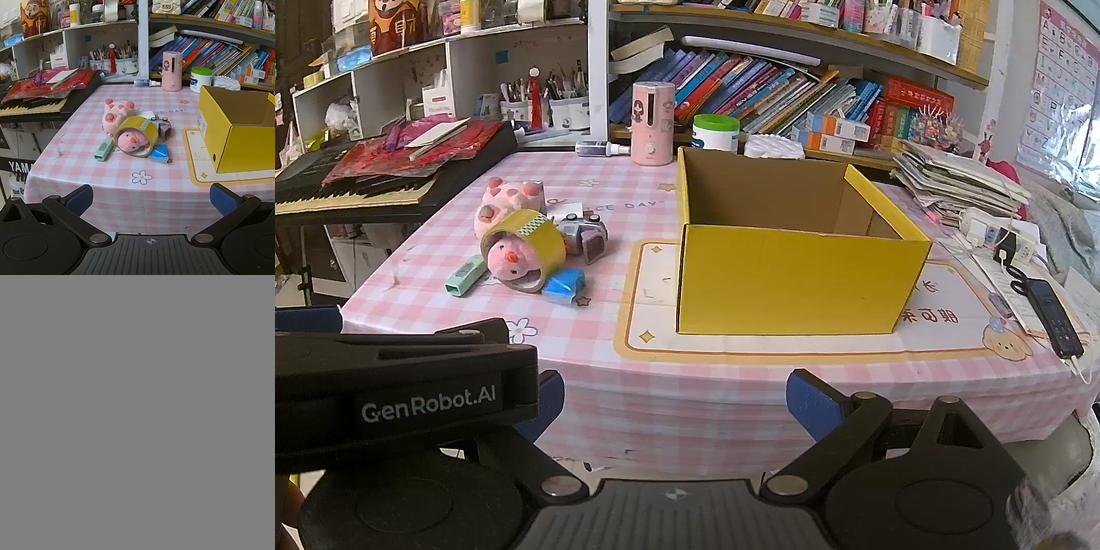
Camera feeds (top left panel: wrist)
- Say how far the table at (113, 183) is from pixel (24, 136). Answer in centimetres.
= 117.3
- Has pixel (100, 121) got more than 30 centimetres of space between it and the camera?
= Yes.
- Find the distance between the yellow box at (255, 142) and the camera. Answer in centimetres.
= 30.0
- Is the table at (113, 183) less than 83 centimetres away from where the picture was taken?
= Yes.
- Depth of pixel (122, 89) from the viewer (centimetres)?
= 77.2
